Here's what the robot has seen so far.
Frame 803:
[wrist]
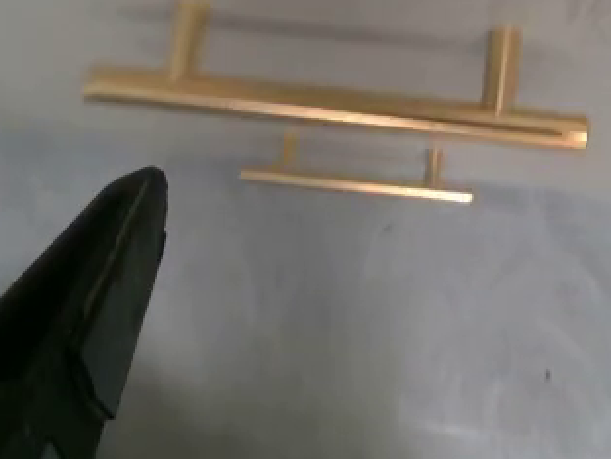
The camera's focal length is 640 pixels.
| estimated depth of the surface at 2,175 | 0.63 metres |
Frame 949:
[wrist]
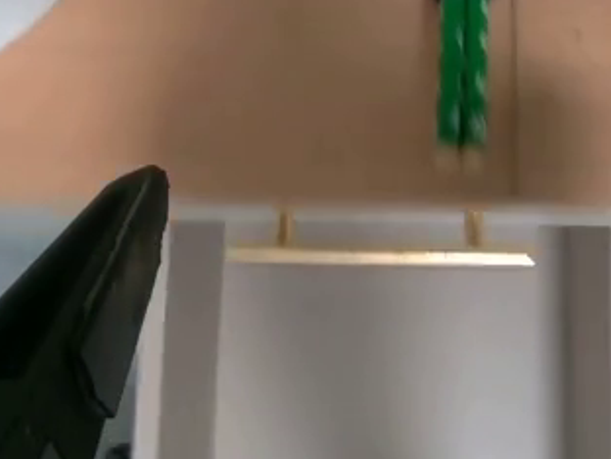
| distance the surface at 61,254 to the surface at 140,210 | 0.02 metres |
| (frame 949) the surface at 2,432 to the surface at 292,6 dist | 0.16 metres |
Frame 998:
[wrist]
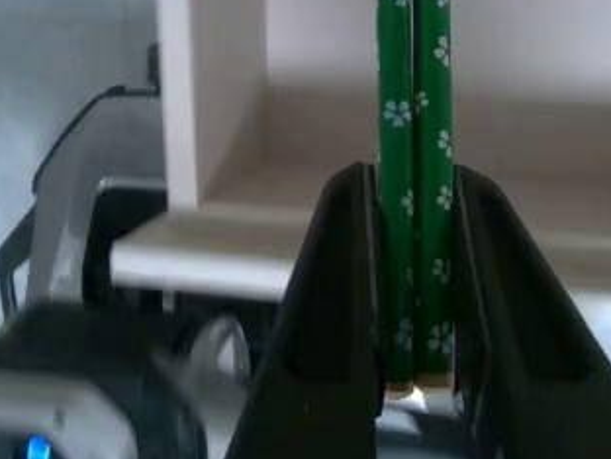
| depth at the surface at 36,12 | 0.89 metres |
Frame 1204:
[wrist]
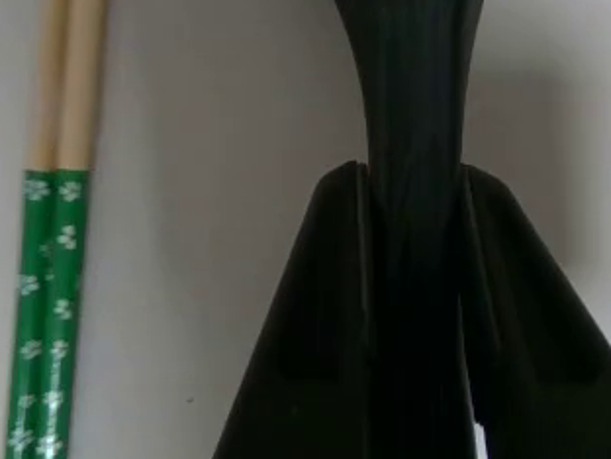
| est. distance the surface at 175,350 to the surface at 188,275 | 0.02 metres |
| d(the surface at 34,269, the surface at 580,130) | 0.14 metres |
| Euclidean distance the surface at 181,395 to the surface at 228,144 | 0.06 metres |
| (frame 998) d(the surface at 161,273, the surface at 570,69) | 0.31 metres |
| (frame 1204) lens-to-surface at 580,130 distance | 0.15 metres |
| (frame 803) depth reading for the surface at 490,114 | 0.19 metres |
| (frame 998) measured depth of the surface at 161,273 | 0.36 metres |
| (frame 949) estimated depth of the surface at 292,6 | 0.20 metres |
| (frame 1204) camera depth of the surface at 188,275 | 0.16 metres |
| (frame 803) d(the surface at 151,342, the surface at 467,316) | 0.29 metres |
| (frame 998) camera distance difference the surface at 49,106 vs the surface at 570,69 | 0.49 metres |
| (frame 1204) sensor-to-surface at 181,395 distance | 0.17 metres |
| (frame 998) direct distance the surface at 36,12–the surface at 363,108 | 0.61 metres |
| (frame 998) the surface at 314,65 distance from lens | 0.48 metres |
